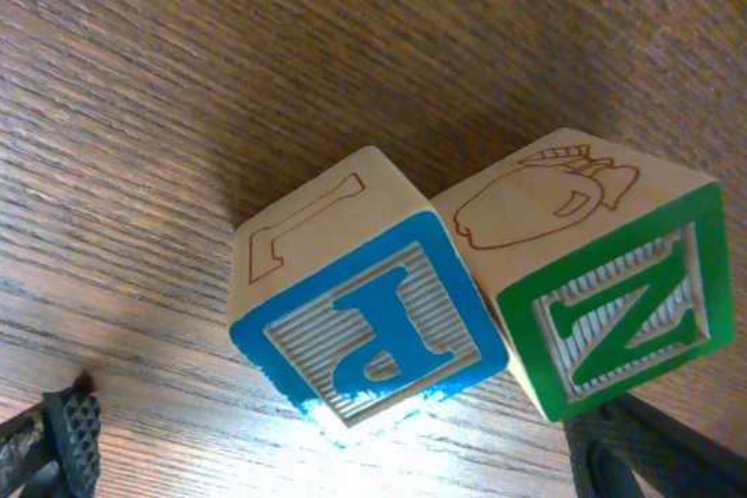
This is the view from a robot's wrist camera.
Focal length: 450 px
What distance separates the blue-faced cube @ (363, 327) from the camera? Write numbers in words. Six centimetres
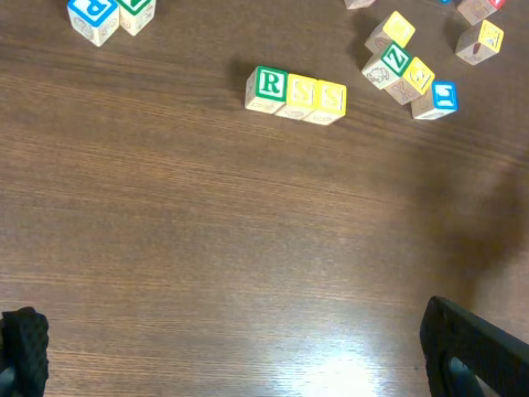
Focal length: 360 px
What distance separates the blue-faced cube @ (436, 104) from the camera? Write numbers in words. Thirty-seven centimetres
